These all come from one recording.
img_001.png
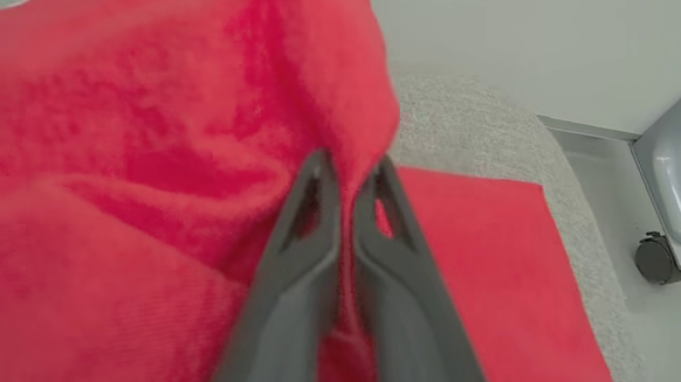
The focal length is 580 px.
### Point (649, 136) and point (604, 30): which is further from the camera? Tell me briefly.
My answer is point (649, 136).

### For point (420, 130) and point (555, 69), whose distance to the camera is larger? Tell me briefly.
That's point (555, 69).

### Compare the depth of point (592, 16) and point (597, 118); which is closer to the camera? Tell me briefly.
Point (592, 16).

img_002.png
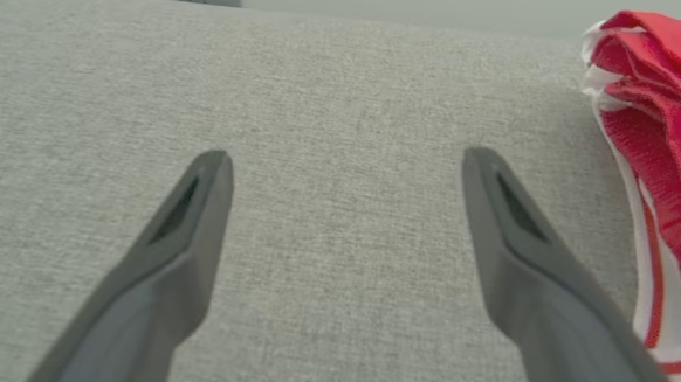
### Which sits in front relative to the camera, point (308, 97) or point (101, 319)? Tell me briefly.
Point (101, 319) is closer.

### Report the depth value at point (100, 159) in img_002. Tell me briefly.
Its depth is about 219mm.

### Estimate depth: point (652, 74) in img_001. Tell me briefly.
The camera is 705mm from point (652, 74) in img_001.

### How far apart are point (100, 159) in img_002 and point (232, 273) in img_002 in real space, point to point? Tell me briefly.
Close to 75mm.

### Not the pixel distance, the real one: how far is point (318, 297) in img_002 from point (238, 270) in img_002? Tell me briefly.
Roughly 27mm in a straight line.

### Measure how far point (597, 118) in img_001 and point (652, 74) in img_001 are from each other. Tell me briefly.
About 91mm apart.

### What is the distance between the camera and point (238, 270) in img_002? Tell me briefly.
Looks like 189mm.

